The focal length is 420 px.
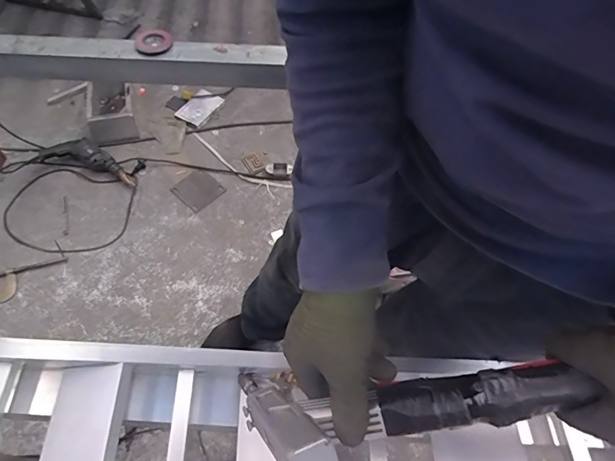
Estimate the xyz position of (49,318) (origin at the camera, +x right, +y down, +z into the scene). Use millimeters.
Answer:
(-721, 246, 1113)

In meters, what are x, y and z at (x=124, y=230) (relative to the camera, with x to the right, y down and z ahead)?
(-0.582, 0.000, 1.287)

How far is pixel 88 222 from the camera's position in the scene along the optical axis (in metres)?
1.291

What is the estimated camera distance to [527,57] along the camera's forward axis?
21.8 cm

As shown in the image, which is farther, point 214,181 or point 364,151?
point 214,181

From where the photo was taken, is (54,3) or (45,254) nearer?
(45,254)

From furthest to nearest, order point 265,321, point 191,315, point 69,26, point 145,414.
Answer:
point 69,26, point 191,315, point 265,321, point 145,414

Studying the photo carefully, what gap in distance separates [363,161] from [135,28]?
186.2 cm

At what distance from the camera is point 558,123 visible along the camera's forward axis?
236 mm

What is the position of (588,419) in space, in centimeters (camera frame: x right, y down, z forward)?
(21.5, 14.6, 35.4)

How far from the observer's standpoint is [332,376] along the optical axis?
0.358 meters

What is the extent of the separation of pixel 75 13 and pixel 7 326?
1461 mm

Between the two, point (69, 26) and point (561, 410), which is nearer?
point (561, 410)

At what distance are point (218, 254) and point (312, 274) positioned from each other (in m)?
0.980

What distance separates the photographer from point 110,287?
46.64 inches

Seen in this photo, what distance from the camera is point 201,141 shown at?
1505 millimetres

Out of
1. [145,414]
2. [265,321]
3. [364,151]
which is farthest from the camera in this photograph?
[265,321]

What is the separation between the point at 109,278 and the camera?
119.6 cm

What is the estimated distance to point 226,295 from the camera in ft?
3.995

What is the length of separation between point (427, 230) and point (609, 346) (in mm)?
185

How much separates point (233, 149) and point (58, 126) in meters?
0.666

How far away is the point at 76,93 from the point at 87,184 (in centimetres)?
46.0

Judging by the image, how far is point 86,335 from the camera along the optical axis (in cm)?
110.3
